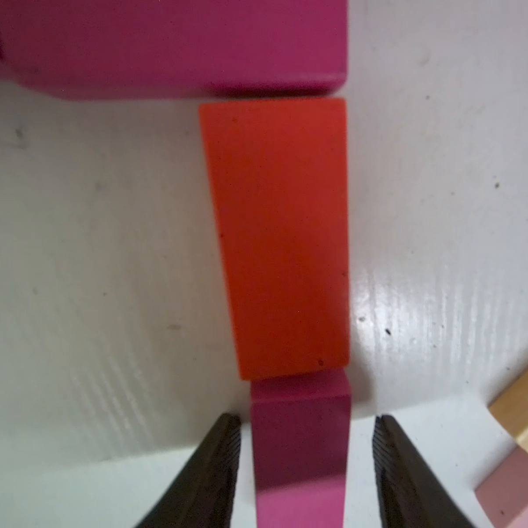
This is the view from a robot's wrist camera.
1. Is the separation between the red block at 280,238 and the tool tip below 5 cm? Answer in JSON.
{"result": false}
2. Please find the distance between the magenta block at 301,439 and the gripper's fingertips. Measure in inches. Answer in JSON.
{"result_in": 0.6}
